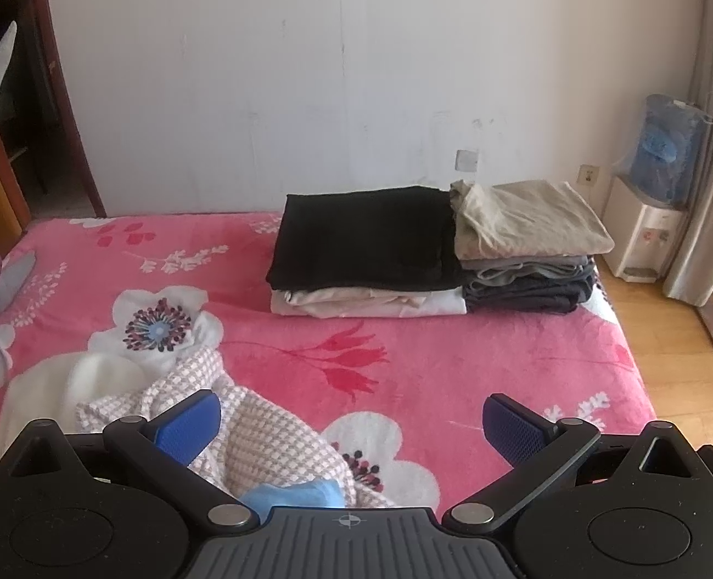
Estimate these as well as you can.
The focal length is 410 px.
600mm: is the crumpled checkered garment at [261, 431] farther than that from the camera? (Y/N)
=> N
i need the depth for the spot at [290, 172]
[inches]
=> 58.5in
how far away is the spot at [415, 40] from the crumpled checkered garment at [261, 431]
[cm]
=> 121.6cm
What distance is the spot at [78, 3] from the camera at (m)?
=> 1.004m
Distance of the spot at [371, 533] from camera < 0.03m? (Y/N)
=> N
